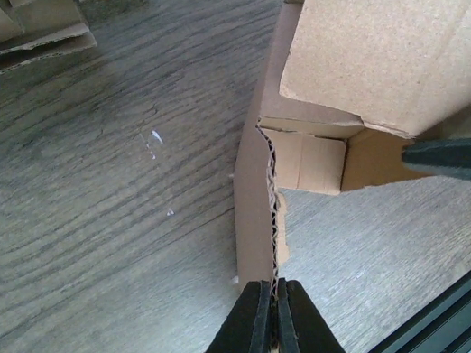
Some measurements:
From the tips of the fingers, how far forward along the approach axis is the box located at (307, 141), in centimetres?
21.7
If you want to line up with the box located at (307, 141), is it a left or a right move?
right
